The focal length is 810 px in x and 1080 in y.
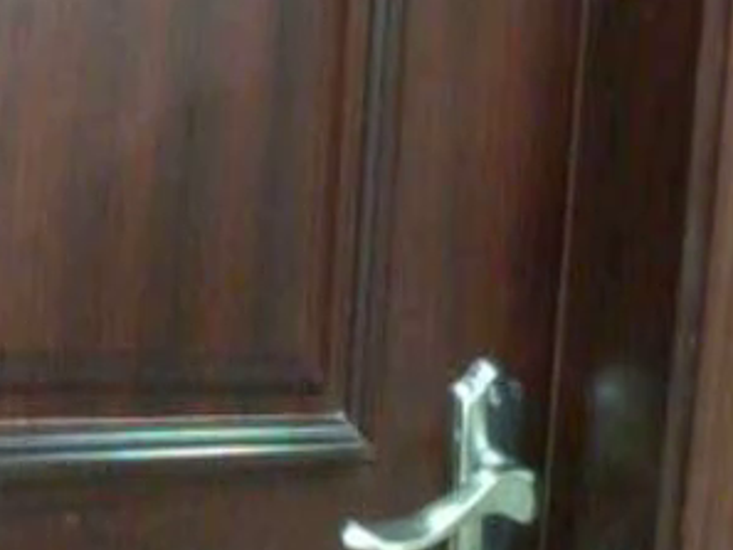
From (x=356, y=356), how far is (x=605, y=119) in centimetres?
17.2

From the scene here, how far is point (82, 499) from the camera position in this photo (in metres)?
0.400

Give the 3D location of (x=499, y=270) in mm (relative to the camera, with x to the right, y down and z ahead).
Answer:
(79, -2, 471)

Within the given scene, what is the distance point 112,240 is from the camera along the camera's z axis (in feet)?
1.304

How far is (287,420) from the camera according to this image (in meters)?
0.438

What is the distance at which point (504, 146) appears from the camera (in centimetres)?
46.6

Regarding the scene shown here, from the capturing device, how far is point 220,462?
42.2cm

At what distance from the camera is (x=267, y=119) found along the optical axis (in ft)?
1.376

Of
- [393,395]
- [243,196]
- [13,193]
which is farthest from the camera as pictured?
[393,395]

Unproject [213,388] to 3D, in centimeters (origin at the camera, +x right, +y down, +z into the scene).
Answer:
(-8.0, 4.5, 42.2)

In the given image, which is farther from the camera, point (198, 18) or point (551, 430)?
point (551, 430)

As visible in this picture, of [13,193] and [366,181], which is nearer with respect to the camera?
[13,193]

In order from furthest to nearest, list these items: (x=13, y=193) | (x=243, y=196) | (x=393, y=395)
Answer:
1. (x=393, y=395)
2. (x=243, y=196)
3. (x=13, y=193)

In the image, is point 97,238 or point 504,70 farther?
point 504,70

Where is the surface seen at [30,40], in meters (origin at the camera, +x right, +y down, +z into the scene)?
(-0.156, -0.082, 0.377)

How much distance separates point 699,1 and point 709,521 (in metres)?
0.196

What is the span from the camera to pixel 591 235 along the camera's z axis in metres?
0.459

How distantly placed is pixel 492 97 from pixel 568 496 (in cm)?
18.1

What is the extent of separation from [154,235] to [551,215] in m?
0.230

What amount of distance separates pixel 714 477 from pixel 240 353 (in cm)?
24.7

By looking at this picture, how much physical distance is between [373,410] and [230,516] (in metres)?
0.090

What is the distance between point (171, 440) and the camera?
0.413m

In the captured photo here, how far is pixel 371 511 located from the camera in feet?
1.498
